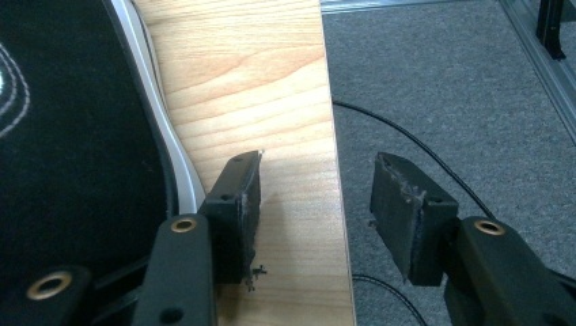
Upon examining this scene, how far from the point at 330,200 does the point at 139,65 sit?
83 millimetres

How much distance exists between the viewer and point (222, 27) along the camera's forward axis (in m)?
0.170

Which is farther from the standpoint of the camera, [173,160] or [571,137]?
[571,137]

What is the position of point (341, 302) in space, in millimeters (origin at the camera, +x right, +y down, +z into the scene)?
(17, 44, 92)

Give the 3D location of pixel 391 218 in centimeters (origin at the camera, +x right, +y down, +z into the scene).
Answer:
(3.0, 1.6, 8.5)

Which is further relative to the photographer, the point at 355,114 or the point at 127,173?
the point at 355,114

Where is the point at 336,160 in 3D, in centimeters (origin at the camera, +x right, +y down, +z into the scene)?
(1.9, -0.1, 11.7)

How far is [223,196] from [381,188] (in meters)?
0.050

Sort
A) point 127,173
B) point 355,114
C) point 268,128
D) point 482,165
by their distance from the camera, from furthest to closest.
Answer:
point 355,114, point 482,165, point 268,128, point 127,173

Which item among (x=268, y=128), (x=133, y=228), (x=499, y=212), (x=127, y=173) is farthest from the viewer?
(x=499, y=212)

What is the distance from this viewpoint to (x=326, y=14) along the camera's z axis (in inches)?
45.93

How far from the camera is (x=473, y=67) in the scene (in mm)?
943

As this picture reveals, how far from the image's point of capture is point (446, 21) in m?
1.068

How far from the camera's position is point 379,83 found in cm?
95.2

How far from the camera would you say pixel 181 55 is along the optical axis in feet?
0.532

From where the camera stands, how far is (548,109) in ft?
2.734

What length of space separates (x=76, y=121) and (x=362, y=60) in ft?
3.368

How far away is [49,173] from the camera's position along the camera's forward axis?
94 mm

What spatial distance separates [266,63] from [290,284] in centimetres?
10.6

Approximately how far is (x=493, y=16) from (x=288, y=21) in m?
1.235

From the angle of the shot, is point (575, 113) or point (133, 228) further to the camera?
point (575, 113)

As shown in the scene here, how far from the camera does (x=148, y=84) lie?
10.0cm

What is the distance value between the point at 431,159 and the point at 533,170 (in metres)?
0.245
